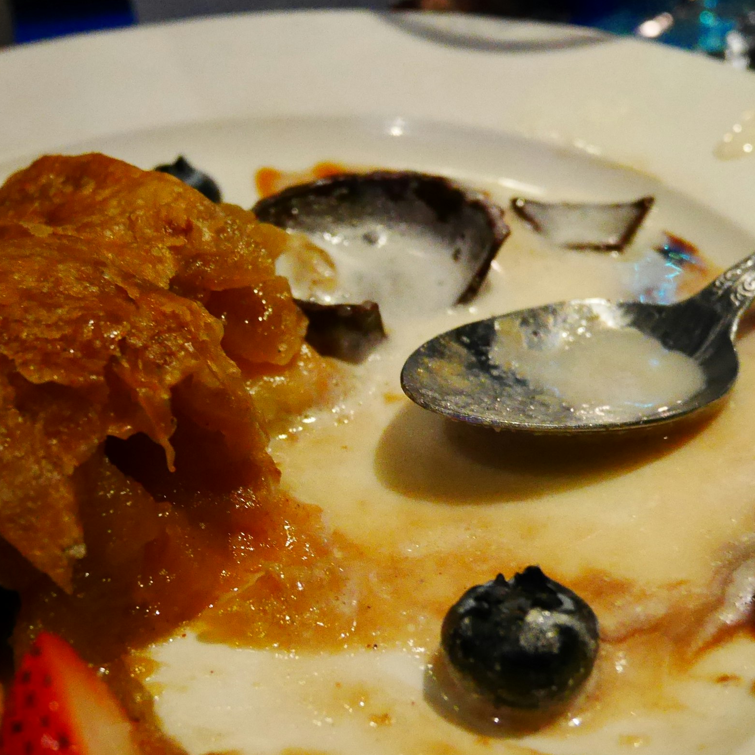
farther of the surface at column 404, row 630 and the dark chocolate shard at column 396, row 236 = dark chocolate shard at column 396, row 236
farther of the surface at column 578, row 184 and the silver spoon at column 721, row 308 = surface at column 578, row 184
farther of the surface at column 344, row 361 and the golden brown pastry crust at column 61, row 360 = surface at column 344, row 361
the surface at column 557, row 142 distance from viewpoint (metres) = 0.24
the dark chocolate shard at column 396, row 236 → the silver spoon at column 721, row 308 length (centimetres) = 6
